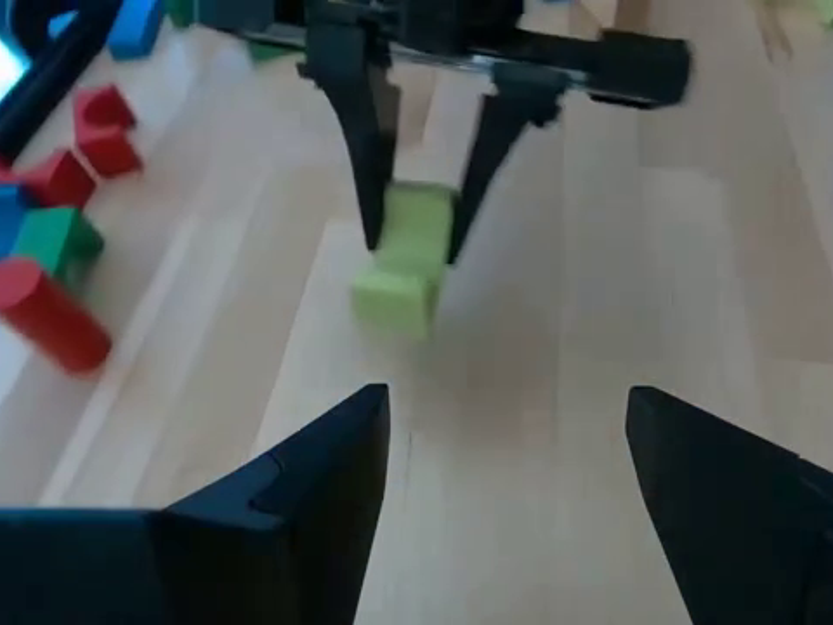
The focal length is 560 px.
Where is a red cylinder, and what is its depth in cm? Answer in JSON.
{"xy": [19, 294], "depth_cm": 24.8}
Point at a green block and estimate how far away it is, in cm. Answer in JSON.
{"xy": [59, 240], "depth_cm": 30.1}
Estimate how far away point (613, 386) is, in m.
0.266
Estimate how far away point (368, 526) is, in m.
0.091
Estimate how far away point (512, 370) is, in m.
0.275
